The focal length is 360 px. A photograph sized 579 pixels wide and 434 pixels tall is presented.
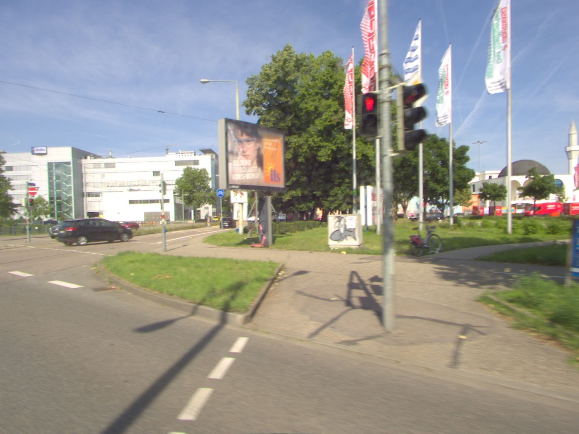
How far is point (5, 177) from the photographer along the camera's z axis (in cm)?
5873

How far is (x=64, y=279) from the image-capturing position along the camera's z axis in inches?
366

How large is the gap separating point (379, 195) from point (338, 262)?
25.1 feet

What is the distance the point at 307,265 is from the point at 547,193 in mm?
46835

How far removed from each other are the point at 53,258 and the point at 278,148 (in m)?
10.8

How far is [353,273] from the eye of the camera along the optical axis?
9.04 metres

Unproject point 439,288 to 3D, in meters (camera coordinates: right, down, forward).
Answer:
(3.03, 1.39, 7.27)

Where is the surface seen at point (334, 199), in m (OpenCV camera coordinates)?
(5.10, -1.88, 41.06)

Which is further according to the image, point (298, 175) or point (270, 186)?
point (298, 175)

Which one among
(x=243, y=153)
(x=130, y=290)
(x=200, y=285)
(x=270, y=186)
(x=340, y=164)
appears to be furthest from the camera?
(x=340, y=164)

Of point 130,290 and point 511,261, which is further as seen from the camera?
point 511,261

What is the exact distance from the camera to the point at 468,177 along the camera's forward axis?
105ft

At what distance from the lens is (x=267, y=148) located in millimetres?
16552

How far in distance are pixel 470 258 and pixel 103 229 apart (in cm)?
2023

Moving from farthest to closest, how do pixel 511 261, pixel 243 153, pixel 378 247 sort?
pixel 243 153, pixel 378 247, pixel 511 261

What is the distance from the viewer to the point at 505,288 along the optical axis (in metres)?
7.11

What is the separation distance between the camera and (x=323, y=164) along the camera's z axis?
45.4 m

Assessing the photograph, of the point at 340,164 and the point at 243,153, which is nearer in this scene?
the point at 243,153

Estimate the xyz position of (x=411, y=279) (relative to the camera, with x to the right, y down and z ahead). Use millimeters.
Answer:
(2763, 1348, 8123)

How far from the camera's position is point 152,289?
7.05 metres

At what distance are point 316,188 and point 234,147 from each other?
96.1 ft

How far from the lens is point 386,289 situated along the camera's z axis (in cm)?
726

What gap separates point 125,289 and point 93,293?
0.62 metres
